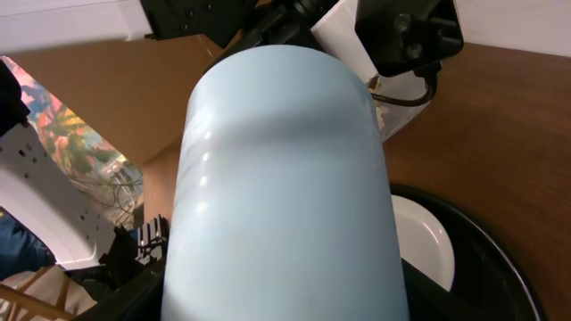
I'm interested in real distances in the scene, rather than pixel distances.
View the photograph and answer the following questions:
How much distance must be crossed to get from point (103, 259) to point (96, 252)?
1.5cm

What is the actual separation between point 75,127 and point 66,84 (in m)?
1.618

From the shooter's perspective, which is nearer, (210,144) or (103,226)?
(210,144)

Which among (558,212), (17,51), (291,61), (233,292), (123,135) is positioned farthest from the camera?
(123,135)

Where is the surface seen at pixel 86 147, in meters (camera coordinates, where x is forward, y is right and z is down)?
(2.236, -1.525, -0.093)

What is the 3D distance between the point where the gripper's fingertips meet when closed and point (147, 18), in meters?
0.199

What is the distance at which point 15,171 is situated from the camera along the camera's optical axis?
0.961 ft

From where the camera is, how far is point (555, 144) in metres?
0.375

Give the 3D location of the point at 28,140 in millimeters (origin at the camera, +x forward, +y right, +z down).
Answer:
(310, -275, -21)

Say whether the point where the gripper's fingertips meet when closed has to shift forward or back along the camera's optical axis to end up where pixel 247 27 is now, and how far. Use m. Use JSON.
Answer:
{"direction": "forward", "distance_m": 0.122}

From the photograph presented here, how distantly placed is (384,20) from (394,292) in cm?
14.6

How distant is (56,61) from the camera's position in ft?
2.583

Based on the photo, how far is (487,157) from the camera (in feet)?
1.336

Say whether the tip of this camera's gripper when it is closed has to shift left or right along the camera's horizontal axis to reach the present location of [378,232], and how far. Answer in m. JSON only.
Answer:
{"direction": "right", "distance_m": 0.024}

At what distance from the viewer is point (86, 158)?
226.7 cm

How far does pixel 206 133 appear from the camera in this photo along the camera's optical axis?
0.271 ft

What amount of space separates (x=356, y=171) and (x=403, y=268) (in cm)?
3.0

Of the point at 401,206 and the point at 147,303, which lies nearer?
the point at 147,303

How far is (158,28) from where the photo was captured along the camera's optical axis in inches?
8.21

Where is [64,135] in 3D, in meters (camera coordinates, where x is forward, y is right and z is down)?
(2.138, -1.627, -0.182)

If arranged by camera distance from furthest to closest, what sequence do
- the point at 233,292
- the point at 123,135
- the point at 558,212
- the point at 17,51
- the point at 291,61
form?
1. the point at 123,135
2. the point at 558,212
3. the point at 17,51
4. the point at 291,61
5. the point at 233,292

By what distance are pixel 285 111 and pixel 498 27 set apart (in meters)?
0.635

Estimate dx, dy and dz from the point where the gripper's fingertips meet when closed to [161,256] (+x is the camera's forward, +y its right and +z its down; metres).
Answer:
(0.460, -0.233, 0.152)

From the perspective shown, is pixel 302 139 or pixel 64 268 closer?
pixel 302 139

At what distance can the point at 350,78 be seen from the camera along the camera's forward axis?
0.303ft

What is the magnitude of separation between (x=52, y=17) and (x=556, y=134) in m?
0.564

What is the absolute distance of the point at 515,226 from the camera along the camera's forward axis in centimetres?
33.1
